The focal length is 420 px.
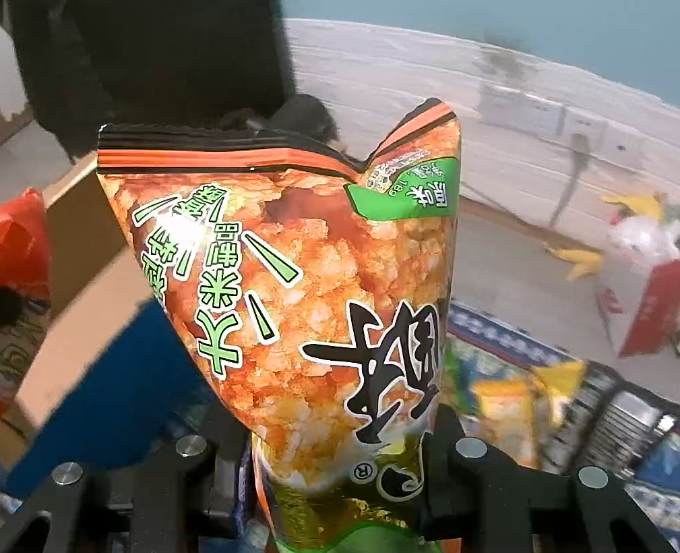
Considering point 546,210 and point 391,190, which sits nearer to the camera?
point 391,190

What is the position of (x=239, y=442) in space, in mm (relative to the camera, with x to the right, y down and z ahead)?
(-21, 36, 83)

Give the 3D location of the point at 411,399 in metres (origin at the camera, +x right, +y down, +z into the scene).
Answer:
(0.014, 0.023, 0.076)

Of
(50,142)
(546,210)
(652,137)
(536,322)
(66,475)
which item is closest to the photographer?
(66,475)

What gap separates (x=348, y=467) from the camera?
0.246ft

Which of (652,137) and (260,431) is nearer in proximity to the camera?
(260,431)

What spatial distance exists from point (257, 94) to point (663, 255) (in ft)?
3.020

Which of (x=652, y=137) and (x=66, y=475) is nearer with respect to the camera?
(x=66, y=475)

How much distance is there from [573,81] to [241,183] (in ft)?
2.479

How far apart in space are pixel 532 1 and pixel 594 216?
45.3 cm

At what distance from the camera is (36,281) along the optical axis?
0.525 ft

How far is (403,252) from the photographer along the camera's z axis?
7.6 cm

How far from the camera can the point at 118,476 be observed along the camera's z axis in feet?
0.232

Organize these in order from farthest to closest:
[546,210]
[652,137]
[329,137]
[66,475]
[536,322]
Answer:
1. [329,137]
2. [546,210]
3. [536,322]
4. [652,137]
5. [66,475]

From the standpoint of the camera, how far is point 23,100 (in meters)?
1.817

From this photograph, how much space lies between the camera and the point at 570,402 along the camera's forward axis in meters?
0.231

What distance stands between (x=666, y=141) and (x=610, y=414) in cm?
64.1

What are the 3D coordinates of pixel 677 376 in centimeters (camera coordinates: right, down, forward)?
(68.0, 20.6, 61.3)

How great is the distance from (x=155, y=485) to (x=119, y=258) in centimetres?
45.2

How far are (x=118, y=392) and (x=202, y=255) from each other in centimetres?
23.0

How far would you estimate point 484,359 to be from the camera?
31.4 cm

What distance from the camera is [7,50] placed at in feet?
5.129

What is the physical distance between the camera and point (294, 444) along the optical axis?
0.074 metres
